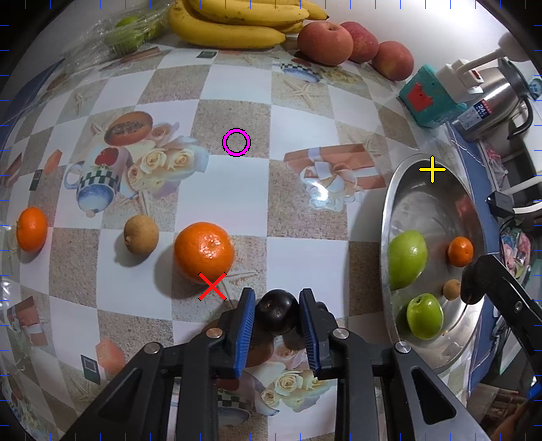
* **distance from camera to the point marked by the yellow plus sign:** 17.3 centimeters
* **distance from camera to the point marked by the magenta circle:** 15.2 centimeters
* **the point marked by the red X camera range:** 13.3 centimeters
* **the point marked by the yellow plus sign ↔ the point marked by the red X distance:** 24.7 centimeters
